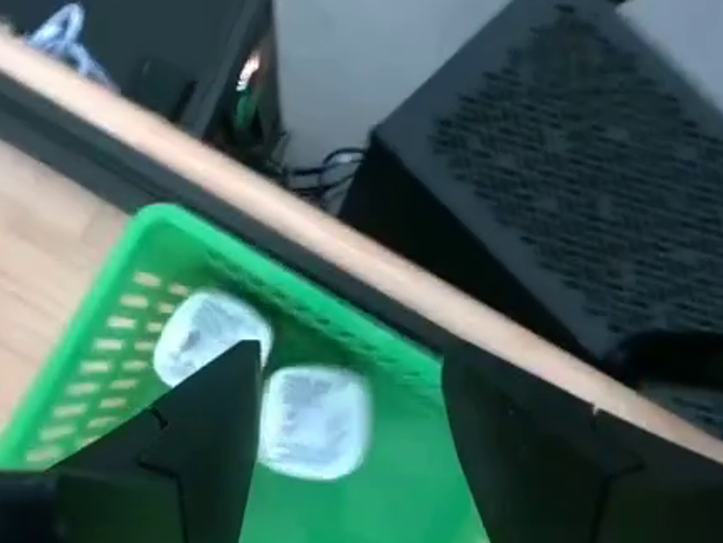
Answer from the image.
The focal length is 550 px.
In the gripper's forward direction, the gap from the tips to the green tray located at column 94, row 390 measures 3.5 centimeters.
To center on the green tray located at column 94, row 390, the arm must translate left.
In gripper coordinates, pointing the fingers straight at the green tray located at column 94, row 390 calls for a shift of 6.8 centimeters left and 3.0 centimeters down.
